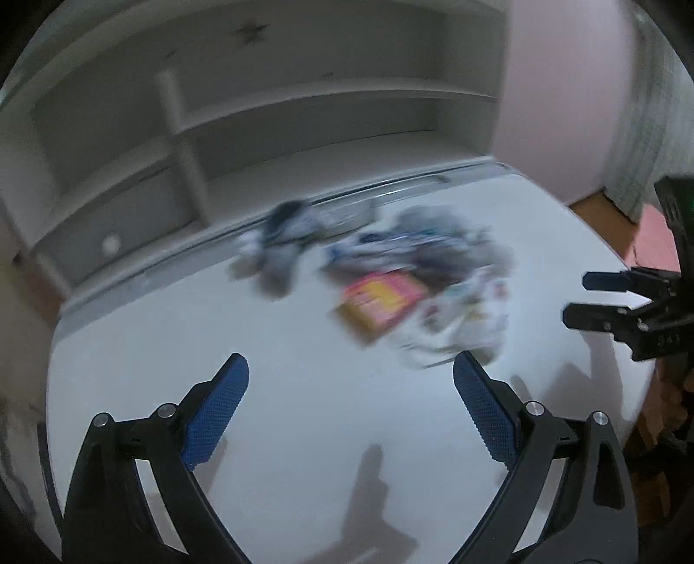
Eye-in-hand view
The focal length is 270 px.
the surface at (308, 209) distance from lens - 24.2 cm.
measured depth of the surface at (276, 227) - 23.0 cm.
sensor-to-surface at (473, 463) distance - 13.2 cm.
camera-to-surface at (455, 187) distance - 33.5 cm.
excess range of the surface at (453, 264) relative to the surface at (191, 402) - 13.5 cm.
distance camera to the surface at (232, 319) - 21.0 cm.
the surface at (276, 227) to the surface at (308, 209) dist - 3.5 cm.
3D dist the surface at (232, 319) to the surface at (453, 264) - 18.9 cm.
